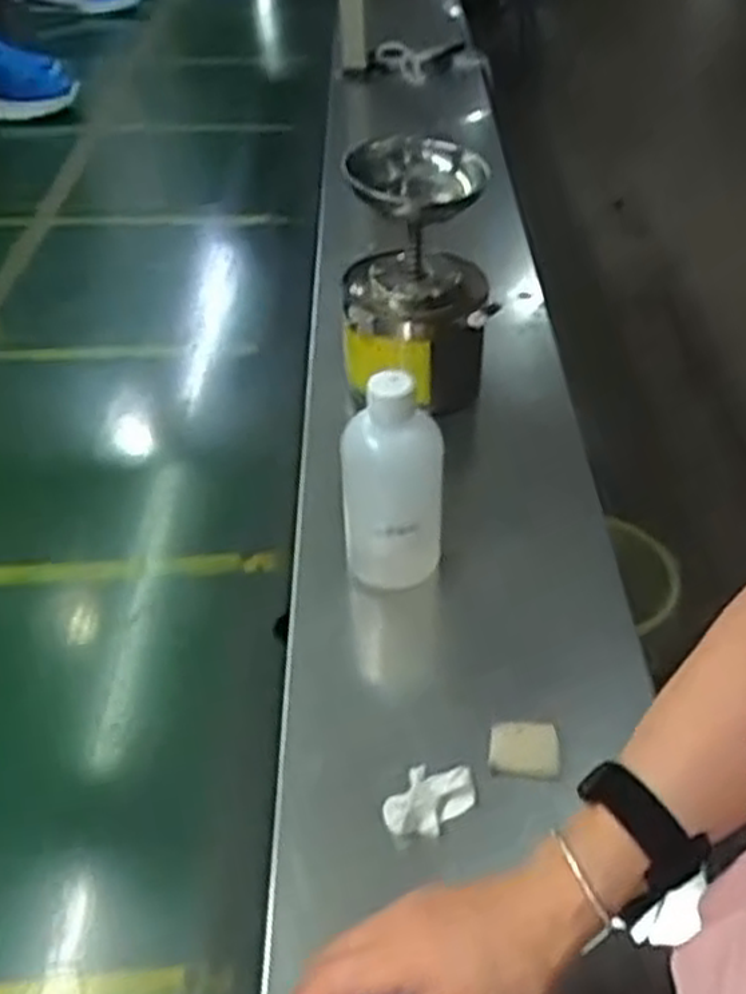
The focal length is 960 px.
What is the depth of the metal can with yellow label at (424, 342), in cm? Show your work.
Edges: (437, 251), (438, 416)
Actual size ≈ 16.7 cm
Apparent size = √((438 - 437)² + (416 - 251)²) = 165 px
Distance from the camera = focal length × actual size / apparent size = 960 × 16.7 / 165 = 97.2 cm
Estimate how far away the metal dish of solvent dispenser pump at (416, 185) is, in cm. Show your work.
Edges: (343, 166), (489, 180)
Actual size ≈ 13.6 cm
Apparent size = √((489 - 343)² + (180 - 166)²) = 147 px
Distance from the camera = focal length × actual size / apparent size = 960 × 13.6 / 147 = 88.8 cm
